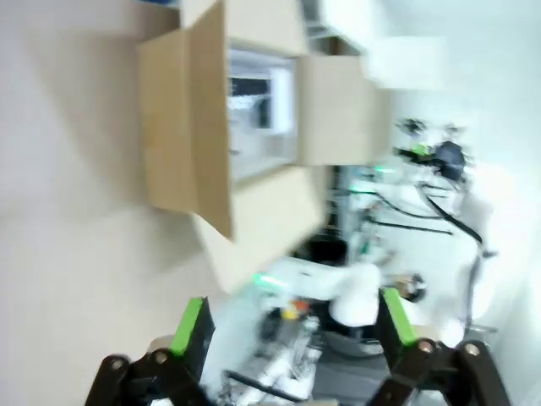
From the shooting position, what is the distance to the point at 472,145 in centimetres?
243.3

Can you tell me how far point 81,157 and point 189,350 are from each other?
1.103ft

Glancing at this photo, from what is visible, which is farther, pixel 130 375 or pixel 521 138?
pixel 521 138

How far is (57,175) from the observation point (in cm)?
31.3

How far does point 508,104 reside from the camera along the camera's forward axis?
2116mm

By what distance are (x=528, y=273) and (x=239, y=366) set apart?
3174mm

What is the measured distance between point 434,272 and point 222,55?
3397 millimetres

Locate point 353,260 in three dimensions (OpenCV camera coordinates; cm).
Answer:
(56.1, 35.9, 200.1)

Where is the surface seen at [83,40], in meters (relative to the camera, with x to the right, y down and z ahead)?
(-0.238, -0.213, 0.297)

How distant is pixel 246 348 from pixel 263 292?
0.227m

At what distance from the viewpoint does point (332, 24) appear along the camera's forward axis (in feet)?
3.046

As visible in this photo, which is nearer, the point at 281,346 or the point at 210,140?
the point at 210,140

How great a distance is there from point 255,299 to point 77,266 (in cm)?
76.2

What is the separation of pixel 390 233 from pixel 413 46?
194.6 centimetres

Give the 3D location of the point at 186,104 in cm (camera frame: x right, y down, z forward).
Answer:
(-10.1, -12.4, 34.7)

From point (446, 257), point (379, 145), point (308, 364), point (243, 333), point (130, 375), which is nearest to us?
point (130, 375)

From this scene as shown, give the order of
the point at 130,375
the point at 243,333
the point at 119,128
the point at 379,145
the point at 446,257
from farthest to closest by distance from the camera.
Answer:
1. the point at 446,257
2. the point at 379,145
3. the point at 243,333
4. the point at 119,128
5. the point at 130,375

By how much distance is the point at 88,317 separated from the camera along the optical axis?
1.208ft

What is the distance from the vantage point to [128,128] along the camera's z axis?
0.392 m

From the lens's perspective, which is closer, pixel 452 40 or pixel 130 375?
pixel 130 375

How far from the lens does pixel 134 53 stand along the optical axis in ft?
1.217

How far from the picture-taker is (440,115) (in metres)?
2.519

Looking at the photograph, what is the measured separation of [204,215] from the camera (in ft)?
1.200
